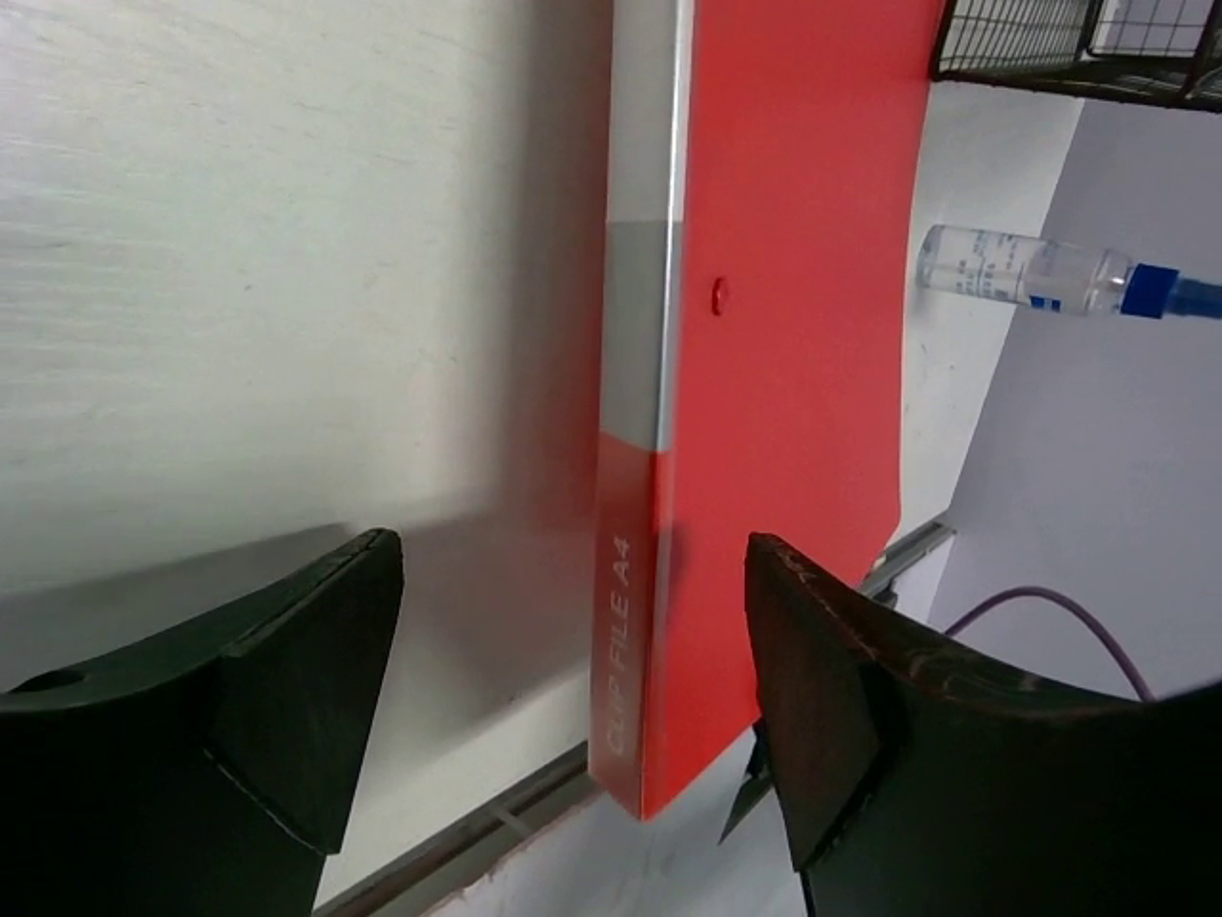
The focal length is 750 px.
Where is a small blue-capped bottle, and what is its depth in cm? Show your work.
Location: (1045, 276)
Endpoints: (1065, 314), (1076, 246)
Apparent span = sqrt((1076 - 1065)^2 + (314 - 246)^2) = 69 px
Physical span ≈ 3.1 cm
Distance from the camera = focal length * physical span / apparent span = 750 * 3.1 / 69 = 33.7 cm
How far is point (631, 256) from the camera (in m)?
0.137
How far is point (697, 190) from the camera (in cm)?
15.2
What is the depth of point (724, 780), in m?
0.401
